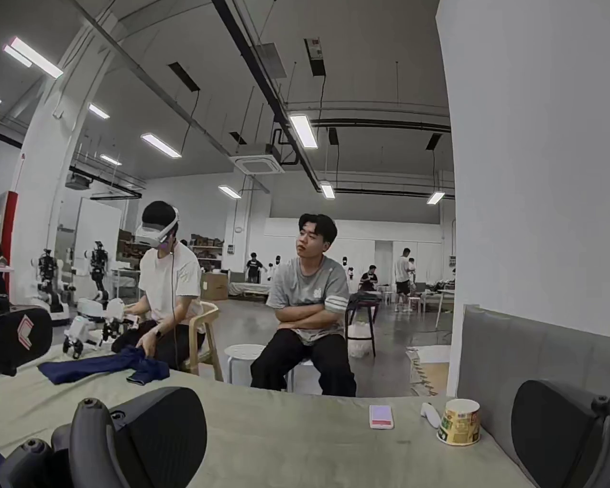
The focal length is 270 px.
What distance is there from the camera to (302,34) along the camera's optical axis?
4.252 meters

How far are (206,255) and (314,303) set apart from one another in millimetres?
8794

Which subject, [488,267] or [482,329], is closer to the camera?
[482,329]

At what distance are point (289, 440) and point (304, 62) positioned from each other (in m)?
6.283

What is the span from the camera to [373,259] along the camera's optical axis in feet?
28.042

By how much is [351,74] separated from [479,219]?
5623mm

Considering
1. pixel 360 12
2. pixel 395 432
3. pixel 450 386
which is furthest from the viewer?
pixel 360 12

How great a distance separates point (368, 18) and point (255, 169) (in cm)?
406.6

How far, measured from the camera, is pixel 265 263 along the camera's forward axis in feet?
29.968

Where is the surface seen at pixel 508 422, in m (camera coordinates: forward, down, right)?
(0.459, 0.468, 0.501)

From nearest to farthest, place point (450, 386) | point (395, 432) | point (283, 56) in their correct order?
point (395, 432)
point (450, 386)
point (283, 56)

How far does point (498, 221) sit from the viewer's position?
83.5 cm

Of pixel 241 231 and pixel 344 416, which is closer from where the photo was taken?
pixel 344 416

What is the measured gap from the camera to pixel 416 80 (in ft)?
16.347

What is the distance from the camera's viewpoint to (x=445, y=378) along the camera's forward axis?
2.026m

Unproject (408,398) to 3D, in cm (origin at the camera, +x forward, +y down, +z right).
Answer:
(88.5, 60.2, 38.1)

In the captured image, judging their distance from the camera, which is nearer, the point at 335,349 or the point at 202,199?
the point at 335,349

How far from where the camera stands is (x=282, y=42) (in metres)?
4.512

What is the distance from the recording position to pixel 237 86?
19.610ft

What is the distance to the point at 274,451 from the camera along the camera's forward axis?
572 mm

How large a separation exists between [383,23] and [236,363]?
17.590 feet

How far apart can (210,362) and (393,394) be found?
1429mm

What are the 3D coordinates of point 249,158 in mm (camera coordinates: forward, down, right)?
(5750, -1851, -1247)
